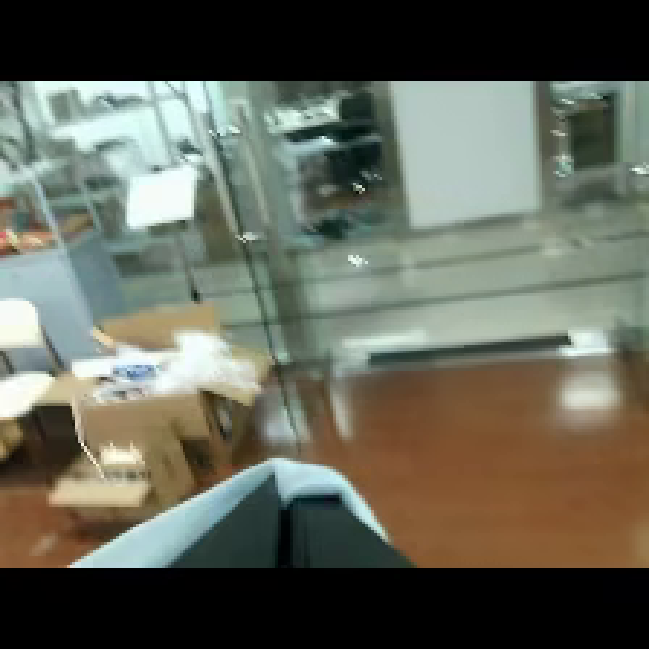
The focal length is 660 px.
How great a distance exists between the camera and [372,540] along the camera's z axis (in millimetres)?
143

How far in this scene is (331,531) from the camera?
152 mm
